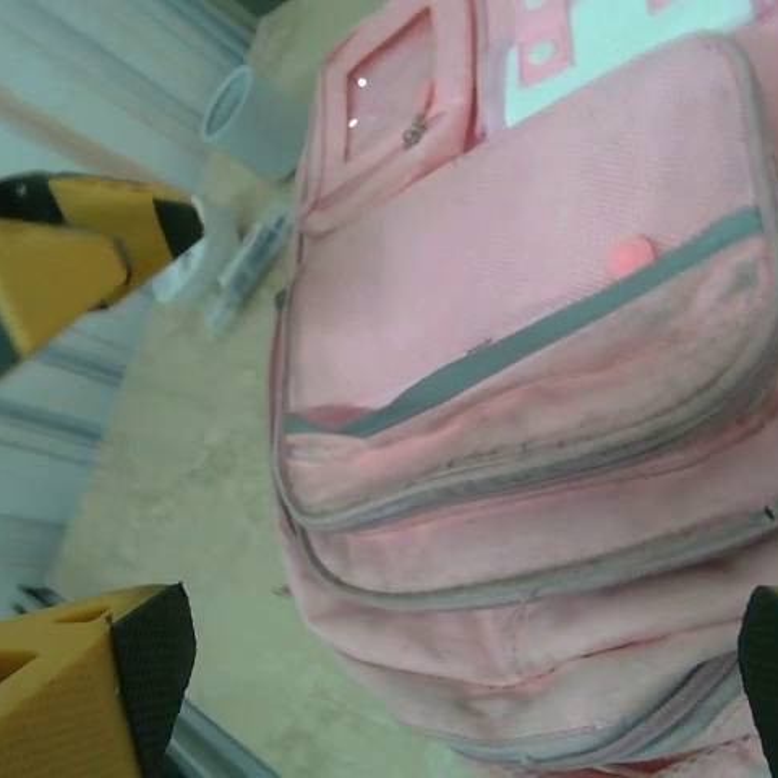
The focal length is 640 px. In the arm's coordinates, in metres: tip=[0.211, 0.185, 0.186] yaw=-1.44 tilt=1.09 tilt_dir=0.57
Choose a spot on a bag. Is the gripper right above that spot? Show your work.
Bag: at (634, 363)
Spot straight below the gripper: (710, 655)
Offset right in the picture ≈ 0.003 m
Offset up in the picture ≈ 0.069 m
Picture right, in the arm's axes = (cos(yaw), sin(yaw)) = (cos(-1.44), sin(-1.44)) = (0.130, -0.991)
Picture up, in the arm's axes = (-sin(yaw), cos(yaw)) = (0.991, 0.130)
Move = offset right · picture right + offset up · picture up = 0.003 · (0.130, -0.991) + 0.069 · (0.991, 0.130) = (0.069, 0.006) m
Target = tip + move = (0.211, 0.185) + (0.069, 0.006) = (0.280, 0.191) m
Length of the move = √(0.069² + 0.006²) = 0.069 m
Lined up (within 0.02 m)? 0.069 ≥ 0.02, so no
